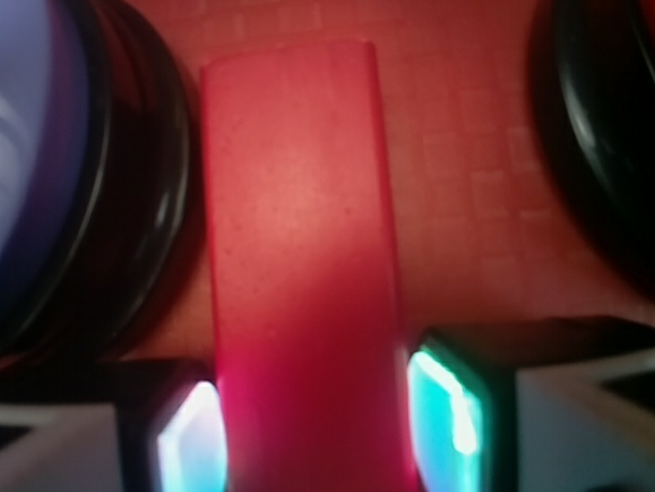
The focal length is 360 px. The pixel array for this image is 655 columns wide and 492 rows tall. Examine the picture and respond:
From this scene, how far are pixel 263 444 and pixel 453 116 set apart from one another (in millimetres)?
67

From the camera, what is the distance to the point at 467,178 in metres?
0.066

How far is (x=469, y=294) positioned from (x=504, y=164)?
0.082ft

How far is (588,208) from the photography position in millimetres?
62

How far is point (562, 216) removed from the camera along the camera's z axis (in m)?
0.065

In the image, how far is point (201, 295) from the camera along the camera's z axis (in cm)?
6.7

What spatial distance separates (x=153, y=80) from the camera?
60 mm

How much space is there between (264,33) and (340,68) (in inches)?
1.02

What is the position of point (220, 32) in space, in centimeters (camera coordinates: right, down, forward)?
(-2.2, -4.4, 7.1)

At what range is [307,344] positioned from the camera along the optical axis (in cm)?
5.5

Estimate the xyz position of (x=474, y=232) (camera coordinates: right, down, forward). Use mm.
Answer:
(27, -2, 65)

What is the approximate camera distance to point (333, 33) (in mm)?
70

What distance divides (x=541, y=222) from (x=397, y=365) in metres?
0.038

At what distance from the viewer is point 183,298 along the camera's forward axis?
6.8 centimetres

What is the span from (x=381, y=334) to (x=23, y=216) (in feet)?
0.171

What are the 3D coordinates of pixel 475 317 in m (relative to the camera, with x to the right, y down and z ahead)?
(0.027, 0.013, 0.065)

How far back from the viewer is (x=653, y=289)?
63 mm
